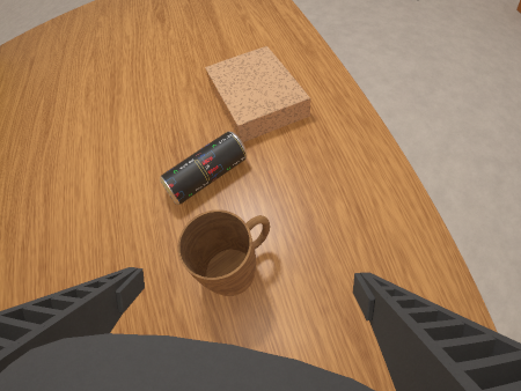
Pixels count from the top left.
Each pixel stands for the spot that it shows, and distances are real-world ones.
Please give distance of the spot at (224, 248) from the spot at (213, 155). 14 centimeters
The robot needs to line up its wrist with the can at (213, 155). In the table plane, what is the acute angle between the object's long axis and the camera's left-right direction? 38°
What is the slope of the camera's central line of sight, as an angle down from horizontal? 59°
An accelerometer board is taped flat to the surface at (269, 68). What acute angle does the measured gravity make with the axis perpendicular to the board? 0°
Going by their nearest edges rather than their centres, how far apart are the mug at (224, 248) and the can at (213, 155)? 9 centimeters
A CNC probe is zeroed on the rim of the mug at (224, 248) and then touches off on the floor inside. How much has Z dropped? 10 centimeters
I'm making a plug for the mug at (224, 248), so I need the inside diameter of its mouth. 8 centimeters
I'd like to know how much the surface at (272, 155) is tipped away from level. 0°
